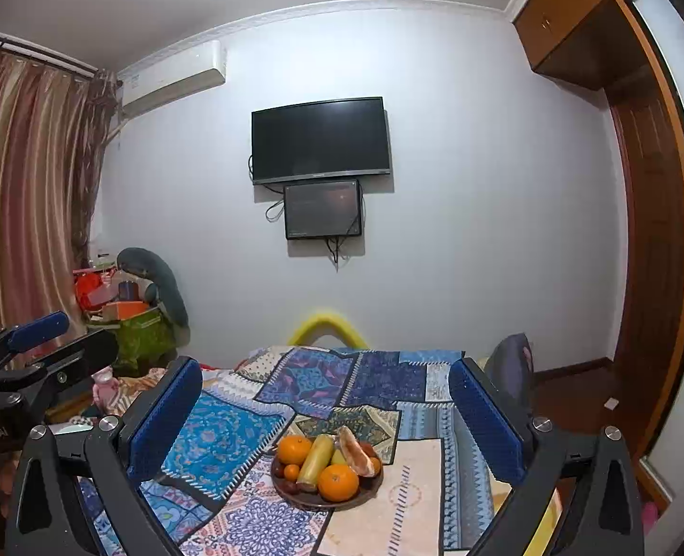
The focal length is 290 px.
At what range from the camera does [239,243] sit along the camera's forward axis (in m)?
1.589

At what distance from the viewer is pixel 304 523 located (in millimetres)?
320

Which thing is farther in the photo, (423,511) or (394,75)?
(394,75)

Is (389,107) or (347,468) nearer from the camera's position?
(347,468)

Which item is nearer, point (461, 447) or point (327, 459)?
point (327, 459)

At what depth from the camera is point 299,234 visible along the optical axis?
147.4cm

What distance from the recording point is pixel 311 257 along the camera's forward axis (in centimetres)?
156.6

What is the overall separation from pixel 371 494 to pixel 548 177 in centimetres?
180.1

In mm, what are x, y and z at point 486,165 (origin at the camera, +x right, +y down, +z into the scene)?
(802, -615, 1400)

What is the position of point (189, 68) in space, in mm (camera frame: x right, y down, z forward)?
(-921, -1313, 1307)

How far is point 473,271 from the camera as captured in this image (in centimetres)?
149.4

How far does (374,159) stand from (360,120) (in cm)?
22.6

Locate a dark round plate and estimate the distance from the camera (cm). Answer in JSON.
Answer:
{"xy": [371, 490], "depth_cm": 37.4}

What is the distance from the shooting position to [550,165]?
4.429 ft

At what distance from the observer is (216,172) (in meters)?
1.539

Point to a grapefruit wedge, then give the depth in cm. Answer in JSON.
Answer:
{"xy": [355, 450], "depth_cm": 41.6}

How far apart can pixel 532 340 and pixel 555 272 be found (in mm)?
440

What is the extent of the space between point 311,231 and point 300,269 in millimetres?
229

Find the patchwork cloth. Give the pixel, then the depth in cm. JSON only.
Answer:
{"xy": [408, 511], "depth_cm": 34.0}

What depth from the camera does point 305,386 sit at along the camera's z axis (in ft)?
2.378
